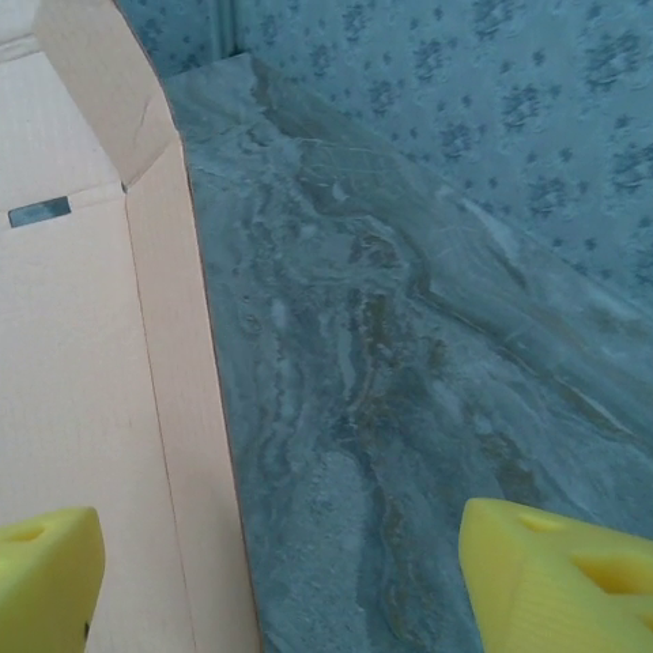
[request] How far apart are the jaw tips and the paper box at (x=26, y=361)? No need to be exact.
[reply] About 9 cm.
